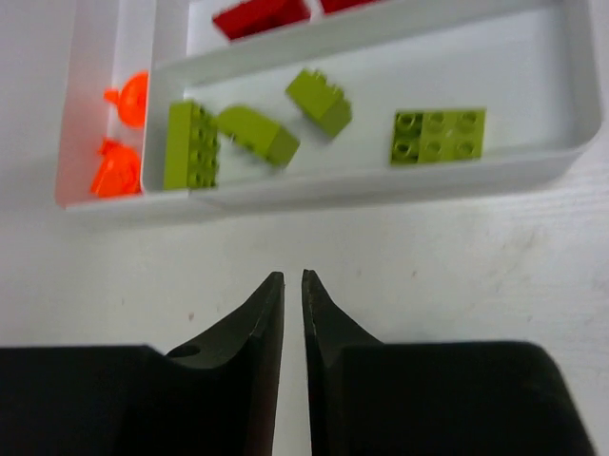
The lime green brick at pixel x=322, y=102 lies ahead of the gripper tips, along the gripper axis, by 5 inches.
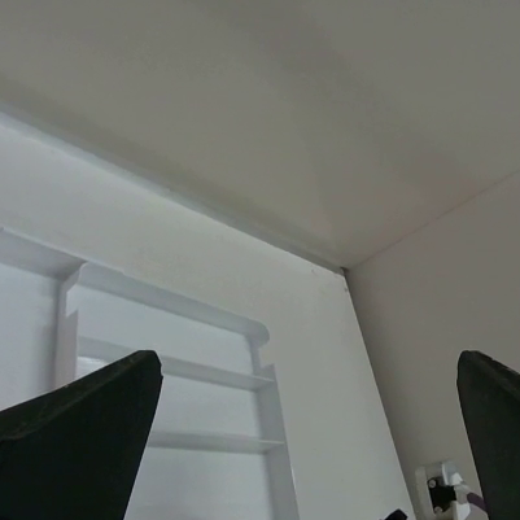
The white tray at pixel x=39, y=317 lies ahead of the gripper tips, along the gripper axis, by 8 inches.
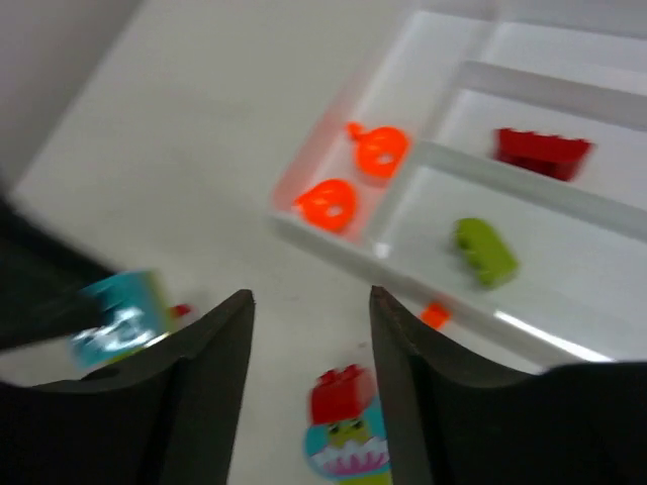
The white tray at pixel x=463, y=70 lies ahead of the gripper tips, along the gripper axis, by 10 inches.
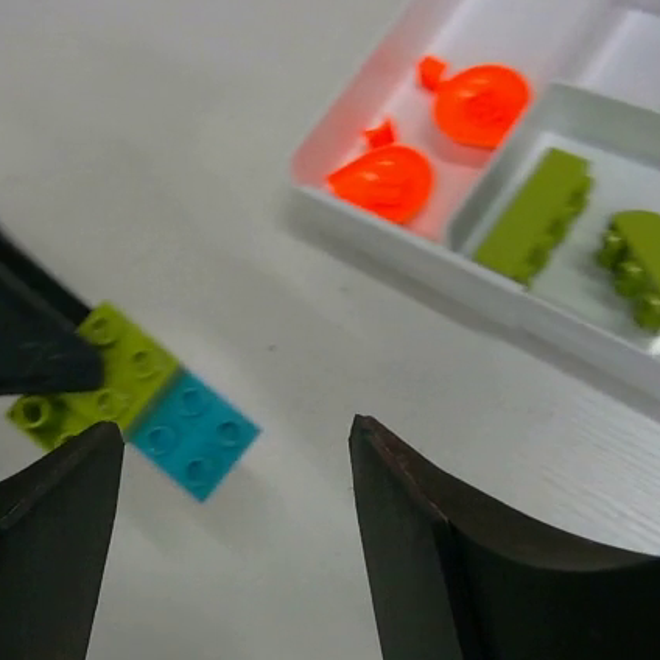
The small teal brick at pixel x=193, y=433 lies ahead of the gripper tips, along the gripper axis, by 1 inch.
